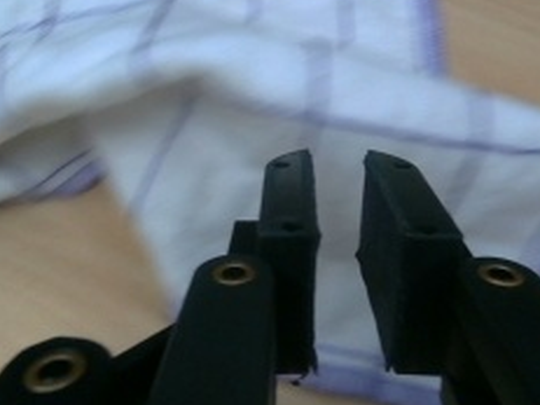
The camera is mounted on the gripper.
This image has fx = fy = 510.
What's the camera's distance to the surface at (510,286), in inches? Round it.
3 in.
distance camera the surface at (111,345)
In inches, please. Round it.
6 in.
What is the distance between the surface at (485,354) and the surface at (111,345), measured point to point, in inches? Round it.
5 in.
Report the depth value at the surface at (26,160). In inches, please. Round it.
7 in.
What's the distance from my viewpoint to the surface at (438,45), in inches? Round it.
9 in.
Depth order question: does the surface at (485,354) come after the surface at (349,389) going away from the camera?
No.
